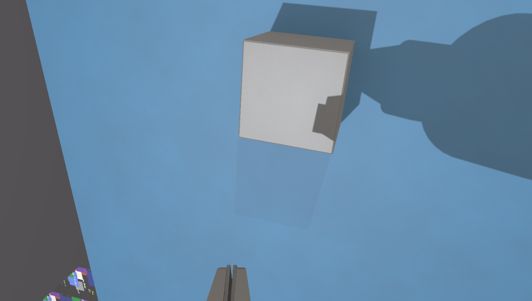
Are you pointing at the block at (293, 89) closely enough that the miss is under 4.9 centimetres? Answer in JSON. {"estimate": true}
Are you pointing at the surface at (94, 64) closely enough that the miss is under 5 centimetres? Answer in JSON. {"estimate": false}
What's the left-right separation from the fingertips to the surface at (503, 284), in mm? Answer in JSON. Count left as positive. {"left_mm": -188}
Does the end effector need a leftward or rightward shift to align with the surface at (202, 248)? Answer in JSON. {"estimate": "left"}
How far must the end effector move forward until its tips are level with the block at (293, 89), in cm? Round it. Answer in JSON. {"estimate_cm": 10}
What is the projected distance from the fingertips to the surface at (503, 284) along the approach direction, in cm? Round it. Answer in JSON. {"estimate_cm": 7}
